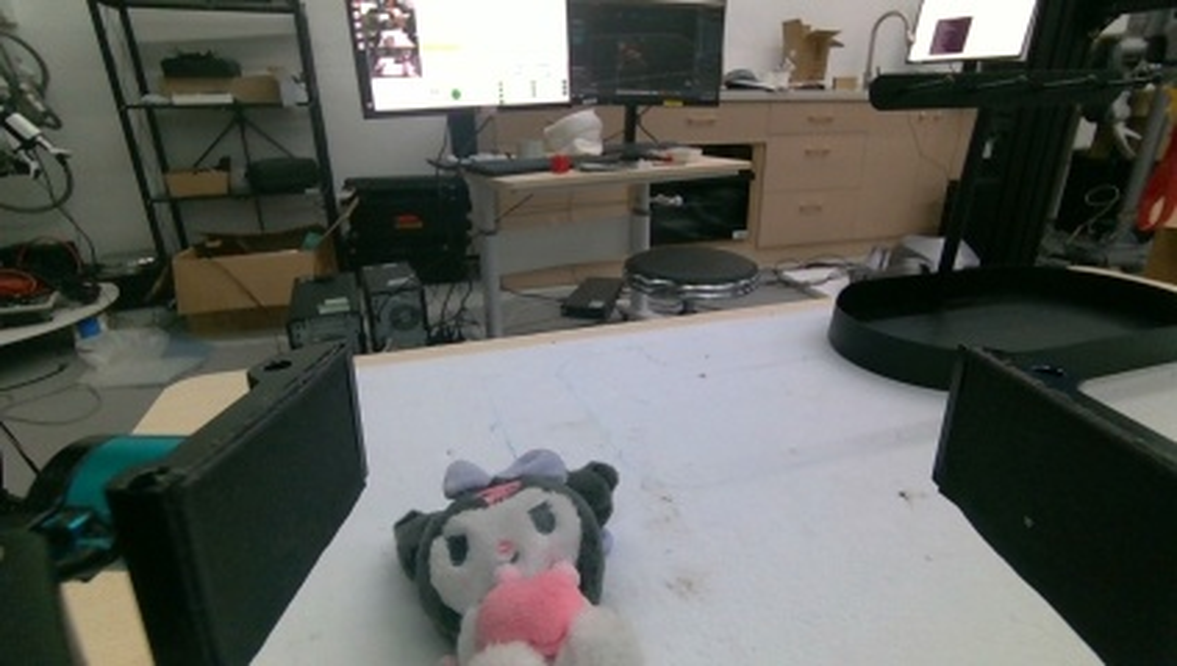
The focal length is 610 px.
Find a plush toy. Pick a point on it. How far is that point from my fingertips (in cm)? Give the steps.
Where the fingertips would meet: at (640, 372), depth ≈ 11.4 cm
Plush toy: at (501, 556), depth ≈ 18.5 cm
Forward = object depth - fingertip depth = 18.5 - 11.4 = 7.1 cm
Right of the fingertips ≈ -3.7 cm
Down from the fingertips ≈ 6.1 cm
Total distance = √(forward² + right² + down²) = √(7.1² + (-3.7)² + 6.1²) = 10.1 cm
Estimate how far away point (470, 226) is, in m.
2.735
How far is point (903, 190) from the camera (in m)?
3.114
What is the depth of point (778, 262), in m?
3.050
